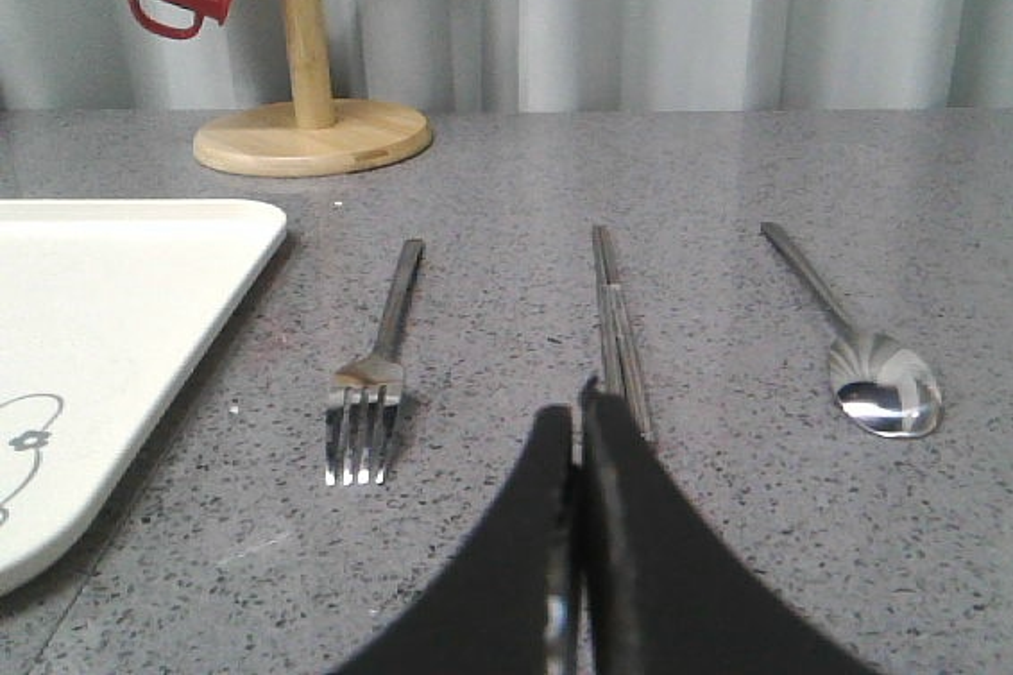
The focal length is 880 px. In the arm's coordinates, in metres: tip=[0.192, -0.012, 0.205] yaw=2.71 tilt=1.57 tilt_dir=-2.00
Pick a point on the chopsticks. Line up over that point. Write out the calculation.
Chopsticks: at (614, 323)
Spot straight below the gripper: below the picture
Gap right in the picture ≈ 0.012 m
Gap up in the picture ≈ 0.226 m
Picture right, in the arm's axes = (cos(yaw), sin(yaw)) = (cos(2.71), sin(2.71)) = (-0.908, 0.418)
Picture up, in the arm's axes = (-sin(yaw), cos(yaw)) = (-0.418, -0.908)
Move = gap right · picture right + gap up · picture up = 0.012 · (-0.908, 0.418) + 0.226 · (-0.418, -0.908) = (-0.105, -0.200) m
Goal = tip + move = (0.192, -0.012) + (-0.105, -0.200) = (0.087, -0.212) m
Distance to move = √((-0.105)² + (-0.200)²) = 0.226 m
Lined up before the move (within 0.02 m)? 0.226 ≥ 0.02, so no
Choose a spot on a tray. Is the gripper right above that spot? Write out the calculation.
Tray: at (92, 335)
Spot straight below the gripper: below the picture
Gap right in the picture ≈ -0.194 m
Gap up in the picture ≈ 0.210 m
Picture right, in the arm's axes = (cos(yaw), sin(yaw)) = (cos(2.71), sin(2.71)) = (-0.908, 0.418)
Picture up, in the arm's axes = (-sin(yaw), cos(yaw)) = (-0.418, -0.908)
Move = gap right · picture right + gap up · picture up = -0.194 · (-0.908, 0.418) + 0.210 · (-0.418, -0.908) = (0.088, -0.272) m
Goal = tip + move = (0.192, -0.012) + (0.088, -0.272) = (0.280, -0.284) m
Distance to move = √(0.088² + (-0.272)²) = 0.286 m
Lined up (within 0.02 m)? 0.286 ≥ 0.02, so no
